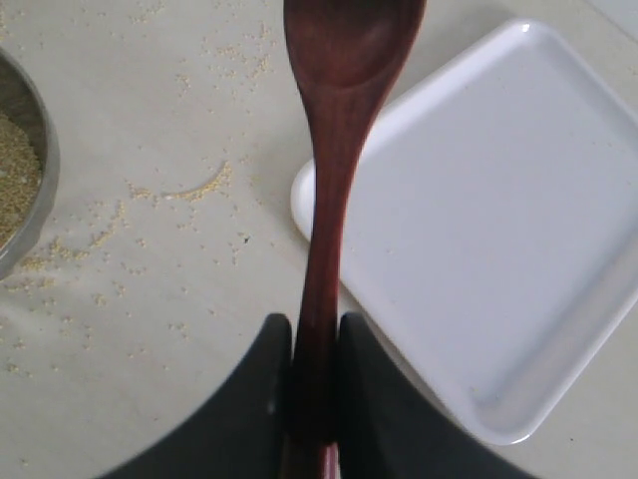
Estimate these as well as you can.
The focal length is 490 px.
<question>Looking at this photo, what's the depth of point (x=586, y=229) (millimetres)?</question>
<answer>Somewhere near 340 millimetres.</answer>
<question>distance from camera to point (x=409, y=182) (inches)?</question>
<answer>It's 12.6 inches away.</answer>
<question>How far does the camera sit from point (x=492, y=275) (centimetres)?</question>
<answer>Somewhere near 31.2 centimetres.</answer>
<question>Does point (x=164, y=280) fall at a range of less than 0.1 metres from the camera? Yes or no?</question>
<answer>No</answer>
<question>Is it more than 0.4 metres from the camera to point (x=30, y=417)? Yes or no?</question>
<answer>No</answer>
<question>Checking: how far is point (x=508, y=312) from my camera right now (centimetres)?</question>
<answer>It's about 30.6 centimetres away.</answer>
